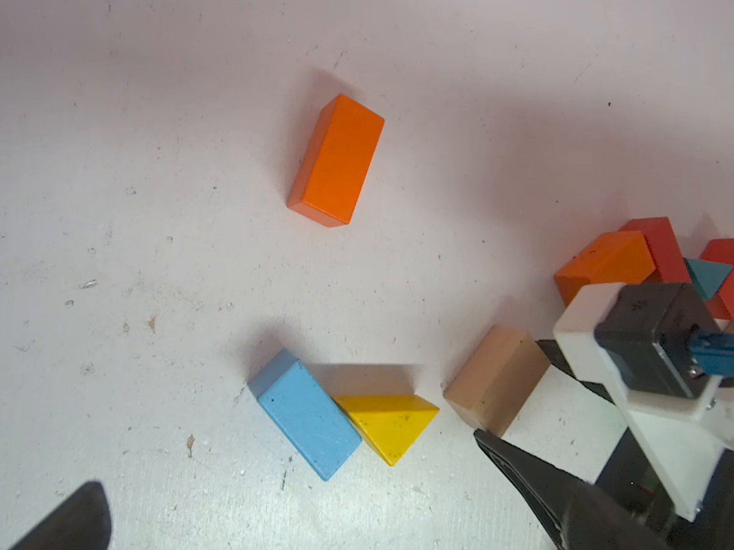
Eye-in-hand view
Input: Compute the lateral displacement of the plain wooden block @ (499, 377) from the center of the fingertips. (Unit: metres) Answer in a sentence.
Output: The lateral shift required before the jaws line up with the plain wooden block @ (499, 377) is 0.101 metres right.
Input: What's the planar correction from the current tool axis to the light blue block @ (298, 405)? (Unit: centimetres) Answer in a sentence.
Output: The alignment correction needed for the light blue block @ (298, 405) in the gripper's own frame is 1.6 centimetres left and 8.3 centimetres down.
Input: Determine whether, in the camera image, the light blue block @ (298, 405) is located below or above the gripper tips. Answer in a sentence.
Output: In the camera image, the light blue block @ (298, 405) is above the gripper tips.
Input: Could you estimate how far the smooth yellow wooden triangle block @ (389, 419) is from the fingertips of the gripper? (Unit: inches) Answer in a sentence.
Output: Measured at the fingertips, my distance to the smooth yellow wooden triangle block @ (389, 419) is 6.3 inches.
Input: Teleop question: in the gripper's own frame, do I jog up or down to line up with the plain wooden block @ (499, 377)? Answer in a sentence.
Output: To aim directly at the plain wooden block @ (499, 377), the end effector must shift, in its own frame, down.
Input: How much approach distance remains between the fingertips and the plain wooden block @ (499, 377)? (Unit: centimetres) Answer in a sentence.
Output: The fingertips would draw level with the plain wooden block @ (499, 377) after a forward move of 15.1 centimetres.
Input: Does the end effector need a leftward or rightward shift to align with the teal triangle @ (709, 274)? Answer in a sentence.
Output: Compared with the jaws, the teal triangle @ (709, 274) is off to the right.
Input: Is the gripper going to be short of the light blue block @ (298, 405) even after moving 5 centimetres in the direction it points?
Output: Yes.
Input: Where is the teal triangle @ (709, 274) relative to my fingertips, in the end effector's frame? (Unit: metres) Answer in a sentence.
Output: The TCP reaches the teal triangle @ (709, 274) after a tool-frame translation of 0.283 metres right, 0.083 metres down and 0.236 metres forward.
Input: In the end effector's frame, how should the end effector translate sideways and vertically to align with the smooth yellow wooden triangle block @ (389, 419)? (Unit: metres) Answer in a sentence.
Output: To center the smooth yellow wooden triangle block @ (389, 419) on the tool axis, the gripper moves 0.032 metres right and 0.102 metres down.
